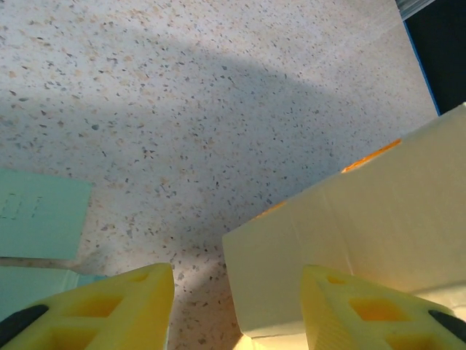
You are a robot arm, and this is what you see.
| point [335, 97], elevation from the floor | 0 centimeters |
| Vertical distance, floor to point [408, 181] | 11 centimeters |
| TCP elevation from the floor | 7 centimeters |
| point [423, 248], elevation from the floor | 11 centimeters |
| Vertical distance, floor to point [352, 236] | 8 centimeters |
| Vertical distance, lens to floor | 15 centimeters |
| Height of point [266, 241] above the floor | 4 centimeters |
